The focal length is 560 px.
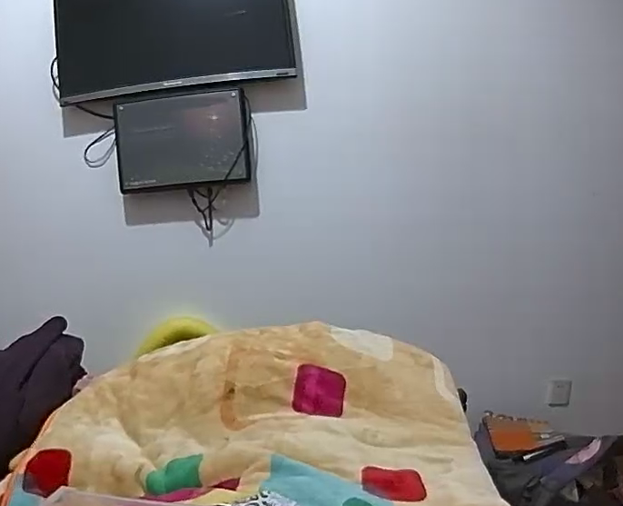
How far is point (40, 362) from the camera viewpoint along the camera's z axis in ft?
3.360

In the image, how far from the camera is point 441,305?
1.782 meters

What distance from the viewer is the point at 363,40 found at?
67.48 inches

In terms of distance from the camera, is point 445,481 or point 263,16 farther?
point 263,16

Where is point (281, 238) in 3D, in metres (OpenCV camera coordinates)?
(-0.090, -0.045, 1.745)

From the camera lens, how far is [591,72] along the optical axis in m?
1.754

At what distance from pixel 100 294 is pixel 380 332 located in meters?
0.911

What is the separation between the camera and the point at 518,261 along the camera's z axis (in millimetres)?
1784

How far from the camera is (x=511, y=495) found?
1419mm

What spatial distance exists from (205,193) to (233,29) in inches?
20.87

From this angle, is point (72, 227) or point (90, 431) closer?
point (90, 431)

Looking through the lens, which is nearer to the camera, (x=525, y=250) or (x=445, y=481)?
(x=445, y=481)

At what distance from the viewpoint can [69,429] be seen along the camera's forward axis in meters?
0.835

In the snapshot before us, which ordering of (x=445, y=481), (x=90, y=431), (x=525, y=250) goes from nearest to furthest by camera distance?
(x=445, y=481)
(x=90, y=431)
(x=525, y=250)

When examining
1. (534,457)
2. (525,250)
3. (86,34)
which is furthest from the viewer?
(525,250)

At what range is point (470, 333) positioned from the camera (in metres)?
1.792

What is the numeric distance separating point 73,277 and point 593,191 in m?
1.780

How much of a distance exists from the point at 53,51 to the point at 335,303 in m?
1.249

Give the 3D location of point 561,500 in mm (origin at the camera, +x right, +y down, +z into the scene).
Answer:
(754, 644, 1396)

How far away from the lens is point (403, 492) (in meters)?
0.675

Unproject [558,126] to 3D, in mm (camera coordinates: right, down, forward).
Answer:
(842, -464, 1759)

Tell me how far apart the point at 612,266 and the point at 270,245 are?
1.200 meters

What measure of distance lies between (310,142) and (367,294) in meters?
0.503
